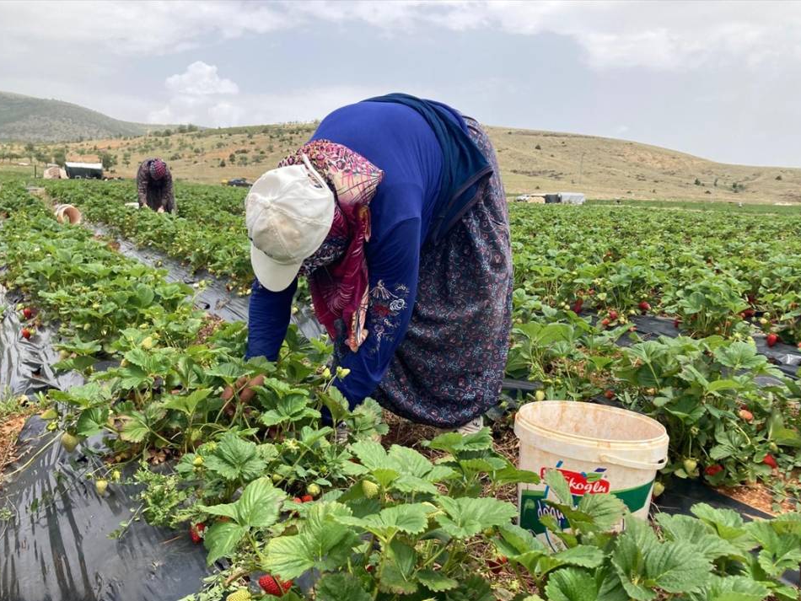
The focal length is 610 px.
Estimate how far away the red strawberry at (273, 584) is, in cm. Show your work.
Edges: (258, 580), (289, 589)
Physical size ≈ 7.8 cm
Size in pixels = √((289 - 258)² + (589 - 580)²) = 32 px
Depth = focal length × physical size / size in pixels = 610 × 7.8 / 32 = 148.7 cm
